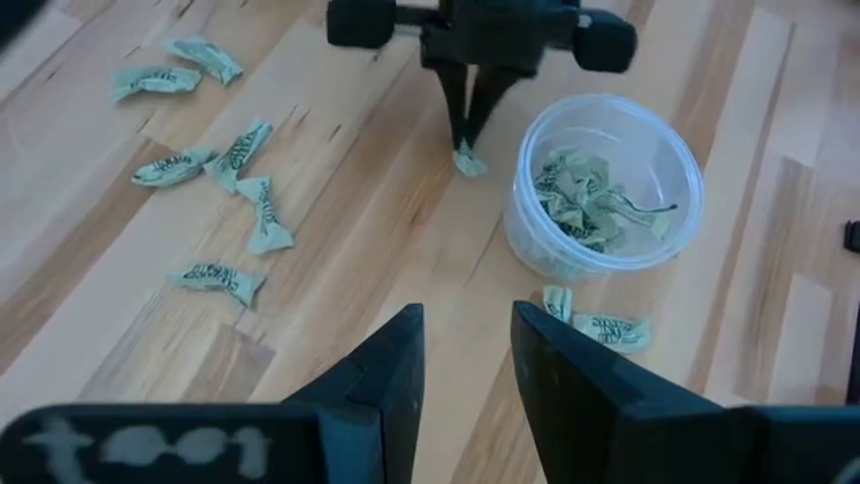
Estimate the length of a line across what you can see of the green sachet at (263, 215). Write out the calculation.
Real size ≈ 5.1 cm
Edges: (254, 178), (272, 249)
Apparent size = √((272 − 254)² + (249 − 178)²) = 73 px
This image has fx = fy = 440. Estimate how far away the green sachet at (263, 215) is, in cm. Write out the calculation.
Distance = focal length × real size ÷ apparent size = 440 × 5.1 ÷ 73 = 30.7 cm
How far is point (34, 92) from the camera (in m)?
0.309
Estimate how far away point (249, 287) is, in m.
0.275
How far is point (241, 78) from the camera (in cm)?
33.2
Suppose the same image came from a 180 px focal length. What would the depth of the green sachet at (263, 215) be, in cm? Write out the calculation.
Distance = focal length × real size ÷ apparent size = 180 × 5.1 ÷ 73 = 12.6 cm
